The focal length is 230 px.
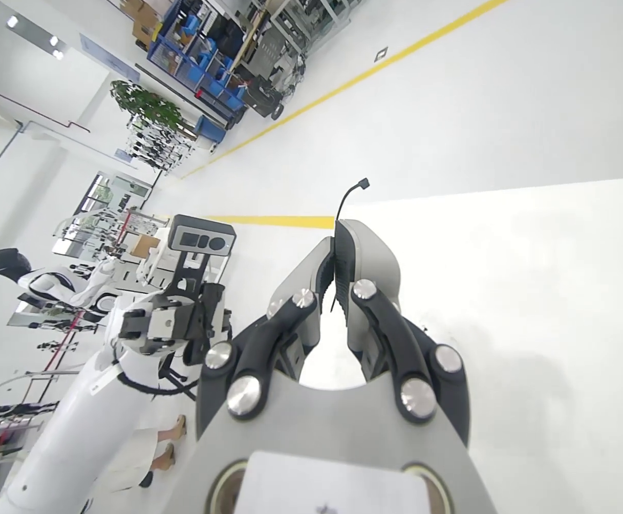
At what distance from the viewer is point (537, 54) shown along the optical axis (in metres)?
0.913

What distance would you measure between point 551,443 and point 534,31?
5.806ft

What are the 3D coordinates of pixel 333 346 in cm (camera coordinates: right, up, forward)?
(4.8, -18.0, 48.7)

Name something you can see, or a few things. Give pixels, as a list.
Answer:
- zip tie [364,184]

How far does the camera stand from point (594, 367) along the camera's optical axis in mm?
228

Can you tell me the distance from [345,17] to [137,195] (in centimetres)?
654.9

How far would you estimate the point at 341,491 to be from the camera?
49mm

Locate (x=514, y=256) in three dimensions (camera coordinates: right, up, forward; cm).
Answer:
(29.4, 0.2, 30.2)

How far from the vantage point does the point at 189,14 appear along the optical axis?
356.3 cm

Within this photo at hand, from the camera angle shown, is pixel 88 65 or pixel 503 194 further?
pixel 88 65

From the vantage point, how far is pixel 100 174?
5.858 metres

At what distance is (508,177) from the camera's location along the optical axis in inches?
35.24

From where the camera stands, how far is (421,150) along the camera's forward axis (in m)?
1.262

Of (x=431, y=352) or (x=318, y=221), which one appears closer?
(x=431, y=352)

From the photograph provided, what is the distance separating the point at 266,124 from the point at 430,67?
8.656ft

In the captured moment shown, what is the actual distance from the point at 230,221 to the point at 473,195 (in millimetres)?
3065

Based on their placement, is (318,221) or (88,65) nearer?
(318,221)

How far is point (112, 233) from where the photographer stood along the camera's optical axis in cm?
509.0
